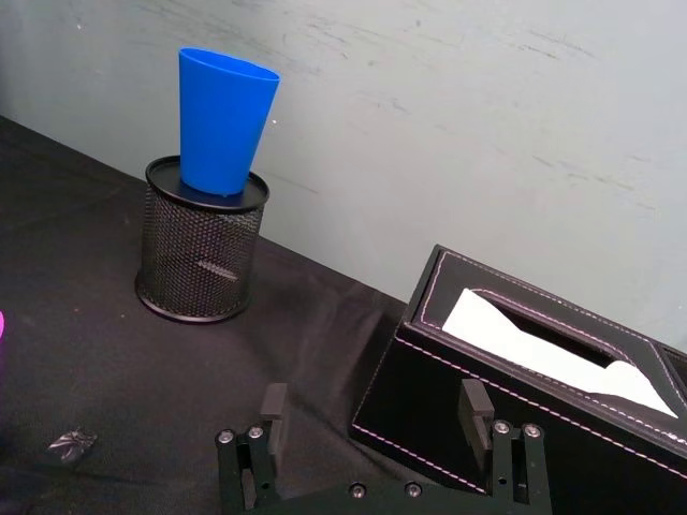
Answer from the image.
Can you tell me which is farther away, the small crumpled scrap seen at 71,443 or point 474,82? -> Point 474,82
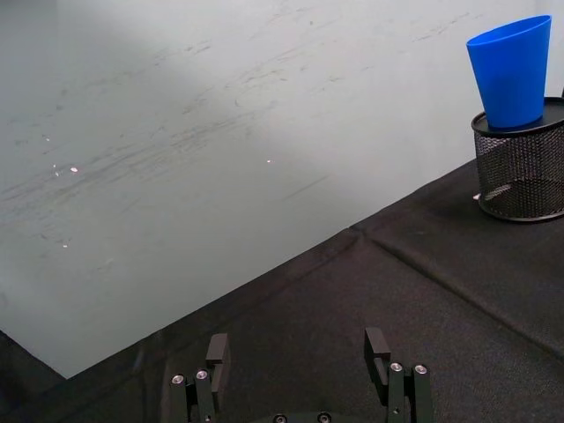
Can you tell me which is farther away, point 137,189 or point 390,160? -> Point 390,160
